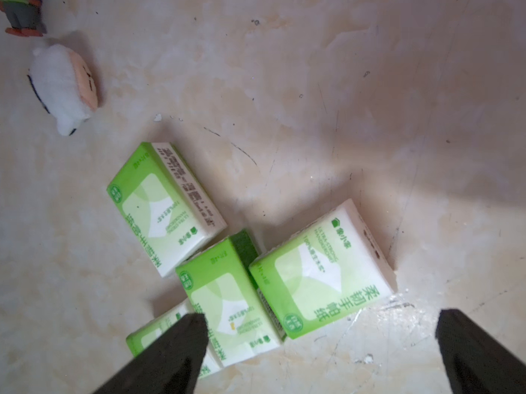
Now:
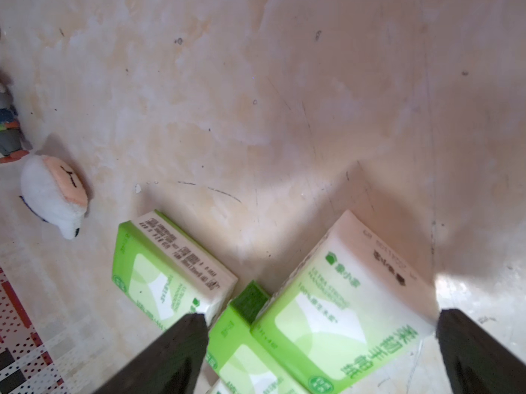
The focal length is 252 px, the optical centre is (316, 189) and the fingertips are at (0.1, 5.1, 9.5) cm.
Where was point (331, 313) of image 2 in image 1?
[322, 264]
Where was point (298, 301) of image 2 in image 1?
[300, 249]
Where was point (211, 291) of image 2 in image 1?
[208, 226]
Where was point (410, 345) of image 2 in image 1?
[369, 302]
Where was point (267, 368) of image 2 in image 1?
[243, 297]
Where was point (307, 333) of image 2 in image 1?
[298, 275]
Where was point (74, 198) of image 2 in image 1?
[88, 100]
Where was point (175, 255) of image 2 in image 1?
[183, 187]
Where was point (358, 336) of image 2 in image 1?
[336, 286]
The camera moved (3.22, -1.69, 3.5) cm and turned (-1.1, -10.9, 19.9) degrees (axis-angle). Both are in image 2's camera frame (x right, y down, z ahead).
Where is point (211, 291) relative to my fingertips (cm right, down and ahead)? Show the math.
In image 1: (208, 226)
Lens distortion: small
With the camera's turn undone = (208, 226) rotated by (1.1, 10.9, -19.9) degrees = (277, 244)
Shift in x = 277 − 211 = 66 px
Pixels from centre = 277 − 316 = -39 px
Depth = (focal length × move right − pixels from centre × move ahead) ÷ shift = (252 × 3.22 − (-39) × 3.5) ÷ 66 = (811.44 − (-136.5)) ÷ 66 = 947.94 ÷ 66 = 14.4 cm
Right of the camera ≈ -6.0 cm
Down from the camera ≈ 5.4 cm
From the fingertips = (right, down, depth) − fingertips = (-6.0, 5.4, 14.4) − (0.1, 5.1, 9.5) = (-6.1, 0.3, 4.9) cm
Between the fingers? no
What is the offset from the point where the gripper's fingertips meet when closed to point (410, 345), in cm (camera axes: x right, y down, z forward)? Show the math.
In image 1: (369, 302)
Lens distortion: small
With the camera's turn undone = (369, 302) rotated by (1.1, 10.9, -19.9) degrees = (458, 270)
Shift in y = 270 − 345 = -75 px
Pixels from centre = 270 − 189 = 81 px
Depth = (focal length × move down − pixels from centre × move ahead) ÷ shift = (252 × (-1.69) − 81 × 3.5) ÷ (-75) = (-425.88 − 283.5) ÷ (-75) = -709.38 ÷ (-75) = 9.5 cm
Right of the camera ≈ 3.5 cm
Down from the camera ≈ 5.5 cm
From the fingertips = (right, down, depth) − fingertips = (3.5, 5.5, 9.5) − (0.1, 5.1, 9.5) = (3.4, 0.4, 0.0) cm
Between the fingers? maybe
